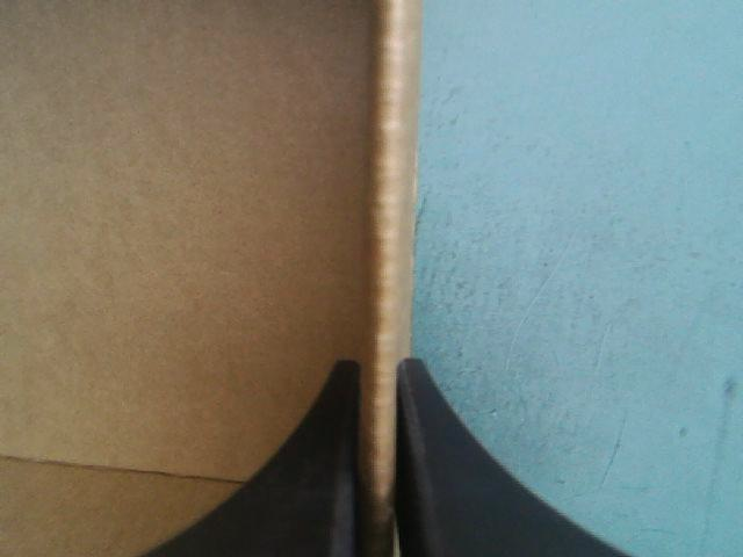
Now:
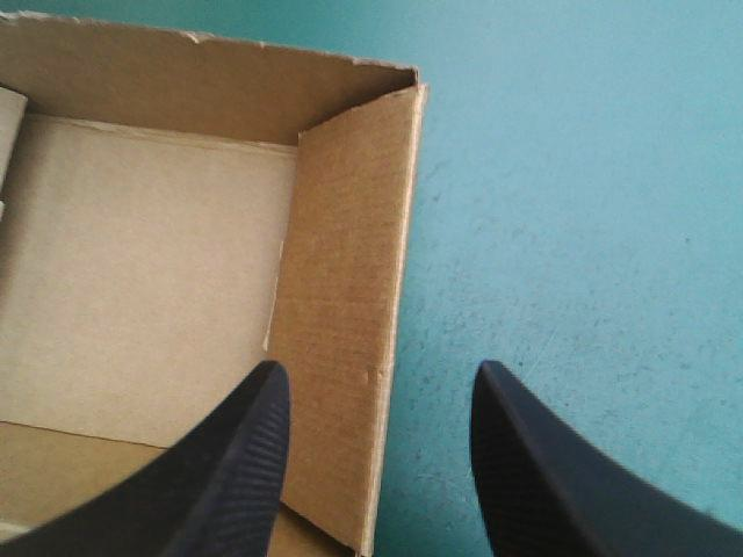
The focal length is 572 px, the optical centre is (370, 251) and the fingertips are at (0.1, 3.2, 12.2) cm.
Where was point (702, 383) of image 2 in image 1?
[713, 269]
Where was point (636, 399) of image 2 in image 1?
[654, 288]
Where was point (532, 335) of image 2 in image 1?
[553, 238]
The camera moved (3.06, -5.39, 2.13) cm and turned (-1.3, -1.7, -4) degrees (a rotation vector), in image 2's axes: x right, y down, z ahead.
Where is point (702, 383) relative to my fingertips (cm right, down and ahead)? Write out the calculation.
Same point in image 1: (713, 269)
Lens distortion: small
With the camera's turn undone = (713, 269) rotated by (1.3, 1.7, 4) degrees = (734, 281)
Parallax in y = 281 - 383 = -102 px
Pixels from centre = 281 - 251 = 30 px
Depth = (focal length · move down - pixels from centre · move ahead) / parallax = (572 · (-5.39) - 30 · 2.13) / (-102) = (-3083.08 - 63.9) / (-102) = -3146.98 / (-102) = 30.9 cm
Right of the camera ≈ 17.8 cm
Down from the camera ≈ 7.0 cm
From the fingertips = (right, down, depth) - fingertips = (17.8, 7.0, 30.9) - (0.1, 3.2, 12.2) = (17.7, 3.8, 18.7) cm
Is that point where the fingertips would close? no
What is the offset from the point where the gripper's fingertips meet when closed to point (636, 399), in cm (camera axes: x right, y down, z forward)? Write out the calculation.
Same point in image 1: (654, 288)
Lens distortion: small
With the camera's turn undone = (654, 288) rotated by (1.3, 1.7, 4) degrees = (672, 296)
Parallax in y = 296 - 399 = -103 px
Pixels from centre = 296 - 251 = 45 px
Depth = (focal length · move down - pixels from centre · move ahead) / parallax = (572 · (-5.39) - 45 · 2.13) / (-103) = (-3083.08 - 95.85) / (-103) = -3178.93 / (-103) = 30.9 cm
Right of the camera ≈ 14.2 cm
Down from the camera ≈ 7.9 cm
From the fingertips = (right, down, depth) - fingertips = (14.2, 7.9, 30.9) - (0.1, 3.2, 12.2) = (14.1, 4.7, 18.7) cm
Is that point where the fingertips would close? no
